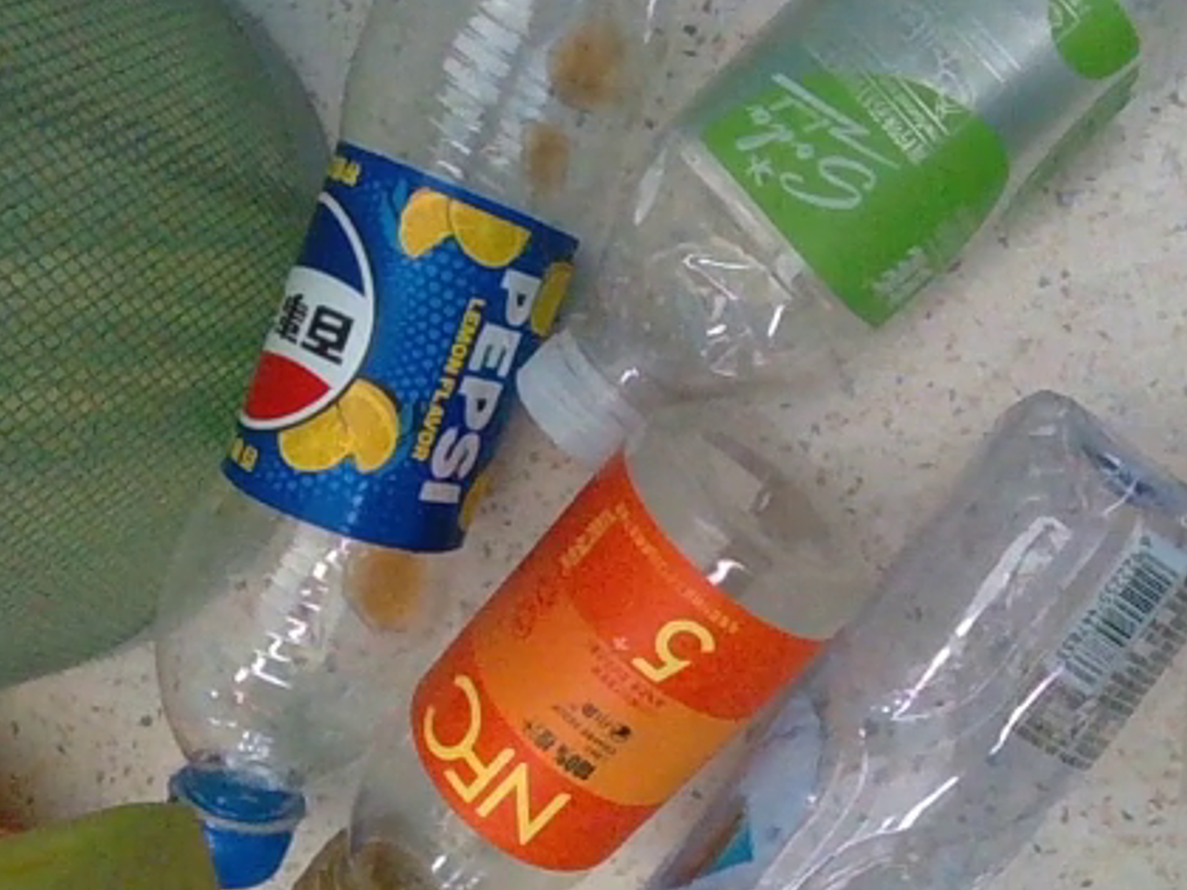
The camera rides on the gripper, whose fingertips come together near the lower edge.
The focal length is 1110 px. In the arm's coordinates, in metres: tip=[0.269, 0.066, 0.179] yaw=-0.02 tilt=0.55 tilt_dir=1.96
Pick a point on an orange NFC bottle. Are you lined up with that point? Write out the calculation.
Orange NFC bottle: pixel (682, 591)
Where the gripper would land: (903, 650)
Gap right in the picture ≈ -0.038 m
Gap up in the picture ≈ 0.012 m
Picture right, in the arm's axes = (cos(yaw), sin(yaw)) = (cos(-0.02), sin(-0.02)) = (1.000, -0.020)
Picture up, in the arm's axes = (-sin(yaw), cos(yaw)) = (0.020, 1.000)
Move = gap right × picture right + gap up × picture up = -0.038 × (1.000, -0.020) + 0.012 × (0.020, 1.000) = (-0.038, 0.013) m
Target = tip + move = (0.269, 0.066) + (-0.038, 0.013) = (0.231, 0.079) m
Distance to move = √((-0.038)² + 0.013²) = 0.040 m
Lined up (within 0.02 m)? 0.040 ≥ 0.02, so no
